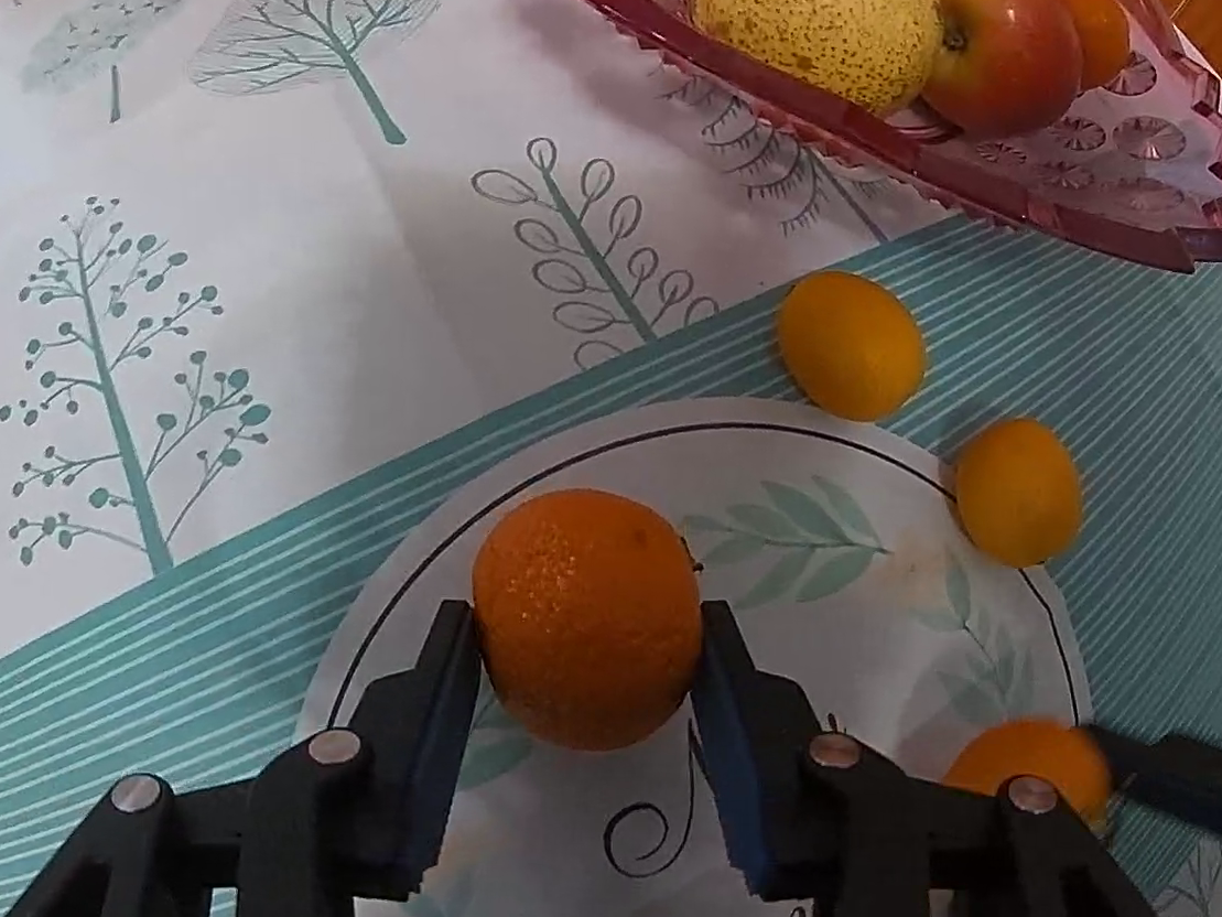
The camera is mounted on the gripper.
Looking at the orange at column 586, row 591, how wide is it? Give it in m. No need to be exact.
Maybe 0.04 m.

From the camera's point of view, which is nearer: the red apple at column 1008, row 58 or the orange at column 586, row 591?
The orange is closer to the camera.

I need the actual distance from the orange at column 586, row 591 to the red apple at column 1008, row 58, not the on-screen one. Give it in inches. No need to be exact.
Somewhere around 8 in.

